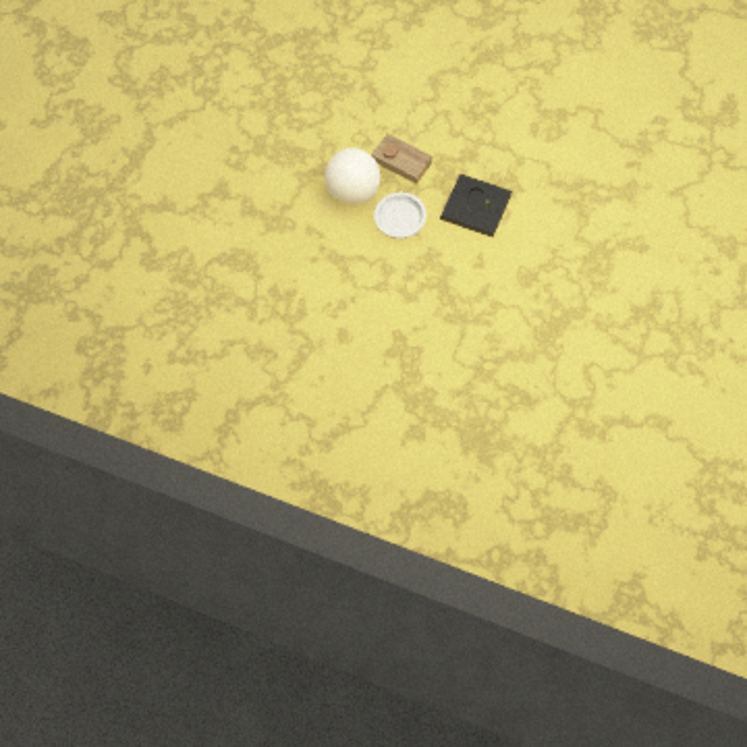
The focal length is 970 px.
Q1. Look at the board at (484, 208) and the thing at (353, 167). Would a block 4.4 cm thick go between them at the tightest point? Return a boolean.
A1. True

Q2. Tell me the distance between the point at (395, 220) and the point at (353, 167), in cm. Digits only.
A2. 8.6

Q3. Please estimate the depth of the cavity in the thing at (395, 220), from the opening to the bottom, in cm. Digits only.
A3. 0.8

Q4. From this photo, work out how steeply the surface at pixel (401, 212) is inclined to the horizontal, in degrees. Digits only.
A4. 2

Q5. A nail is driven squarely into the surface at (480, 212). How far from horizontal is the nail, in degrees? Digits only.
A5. 88

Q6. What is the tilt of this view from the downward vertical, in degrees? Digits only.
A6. 22

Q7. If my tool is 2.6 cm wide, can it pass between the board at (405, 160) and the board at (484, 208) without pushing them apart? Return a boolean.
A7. True

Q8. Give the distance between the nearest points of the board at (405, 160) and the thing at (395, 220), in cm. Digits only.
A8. 2.1

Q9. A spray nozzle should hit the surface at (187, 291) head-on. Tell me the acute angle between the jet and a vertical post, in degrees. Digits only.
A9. 0

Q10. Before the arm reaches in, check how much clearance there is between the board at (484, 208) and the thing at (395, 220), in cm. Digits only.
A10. 1.7

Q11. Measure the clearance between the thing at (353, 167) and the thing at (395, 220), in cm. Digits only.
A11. 1.1

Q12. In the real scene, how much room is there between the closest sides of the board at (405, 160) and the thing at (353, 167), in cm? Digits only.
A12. 1.8

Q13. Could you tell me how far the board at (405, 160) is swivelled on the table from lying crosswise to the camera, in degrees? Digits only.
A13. 33

